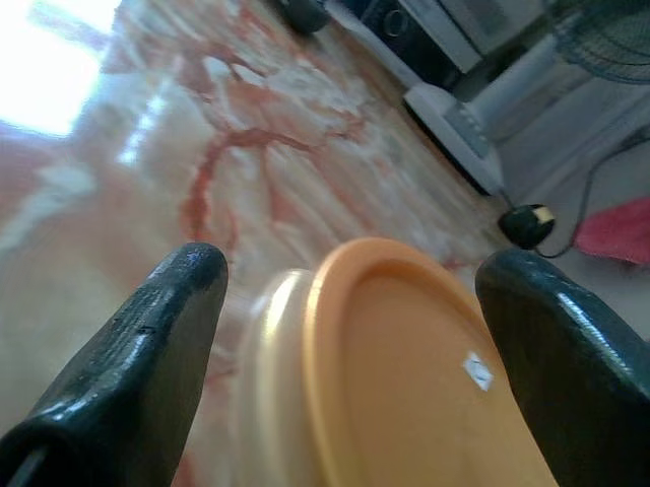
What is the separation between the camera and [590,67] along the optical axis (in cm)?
63.6

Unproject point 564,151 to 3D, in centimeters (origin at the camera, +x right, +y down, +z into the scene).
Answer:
(48.9, -19.3, 84.4)

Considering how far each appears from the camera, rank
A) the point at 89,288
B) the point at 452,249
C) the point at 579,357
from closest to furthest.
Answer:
the point at 579,357 < the point at 89,288 < the point at 452,249

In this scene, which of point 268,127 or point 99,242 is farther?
point 268,127

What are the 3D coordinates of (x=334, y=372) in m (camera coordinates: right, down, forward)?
(0.001, 0.030, 0.095)

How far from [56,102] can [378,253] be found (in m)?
0.138

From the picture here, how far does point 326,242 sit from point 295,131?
4.33 inches

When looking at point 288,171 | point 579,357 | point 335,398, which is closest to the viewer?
point 579,357

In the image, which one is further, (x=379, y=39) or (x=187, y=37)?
(x=379, y=39)

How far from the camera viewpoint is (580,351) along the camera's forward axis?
0.066m

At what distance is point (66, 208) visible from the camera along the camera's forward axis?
133 millimetres

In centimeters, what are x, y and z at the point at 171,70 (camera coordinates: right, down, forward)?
(-9.1, -10.0, 23.3)

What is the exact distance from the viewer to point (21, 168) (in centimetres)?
13.0

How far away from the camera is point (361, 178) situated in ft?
1.103

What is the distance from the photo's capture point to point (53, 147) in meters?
0.144

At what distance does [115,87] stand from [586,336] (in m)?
0.207

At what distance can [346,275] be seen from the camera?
0.122m

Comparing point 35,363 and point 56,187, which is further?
point 56,187

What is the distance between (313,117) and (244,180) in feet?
0.508

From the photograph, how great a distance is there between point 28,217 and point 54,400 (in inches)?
3.59

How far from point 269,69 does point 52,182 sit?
0.820 feet

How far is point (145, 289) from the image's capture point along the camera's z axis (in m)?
0.074

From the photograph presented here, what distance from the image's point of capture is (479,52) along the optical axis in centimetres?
100.9
